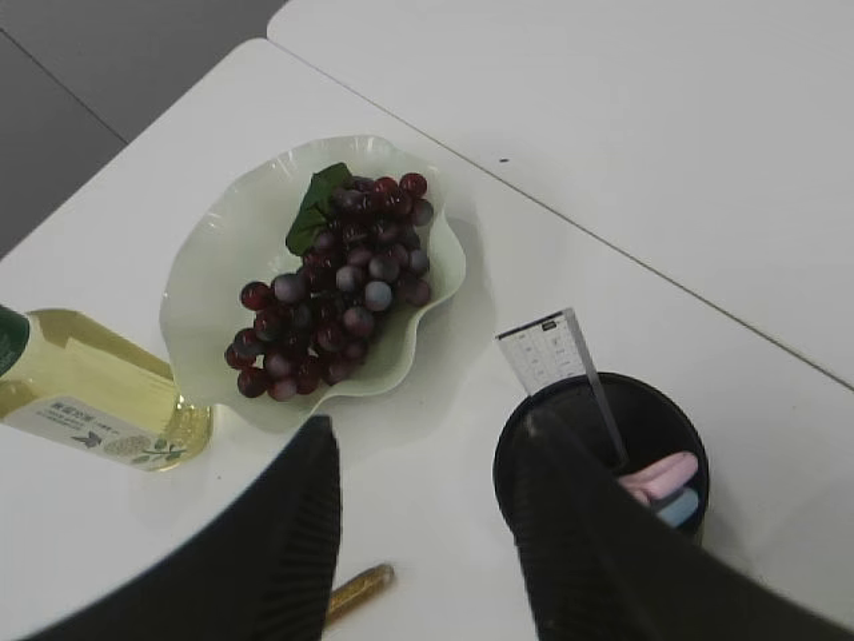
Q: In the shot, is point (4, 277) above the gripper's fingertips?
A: Yes.
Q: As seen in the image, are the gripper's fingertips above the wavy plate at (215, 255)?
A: No.
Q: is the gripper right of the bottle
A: yes
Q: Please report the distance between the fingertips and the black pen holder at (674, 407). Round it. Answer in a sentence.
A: Distance is 18 centimeters.
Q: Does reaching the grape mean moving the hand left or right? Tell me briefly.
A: Going by the photo, left.
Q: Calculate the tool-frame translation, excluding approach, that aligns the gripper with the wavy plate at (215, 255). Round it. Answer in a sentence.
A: To line the gripper up with the wavy plate at (215, 255) in its own frame, it should move 15 centimeters left and 10 centimeters down.
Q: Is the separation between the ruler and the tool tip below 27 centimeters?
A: yes
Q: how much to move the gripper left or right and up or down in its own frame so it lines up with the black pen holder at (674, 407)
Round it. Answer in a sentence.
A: Move the gripper 10 centimeters right and 8 centimeters down.
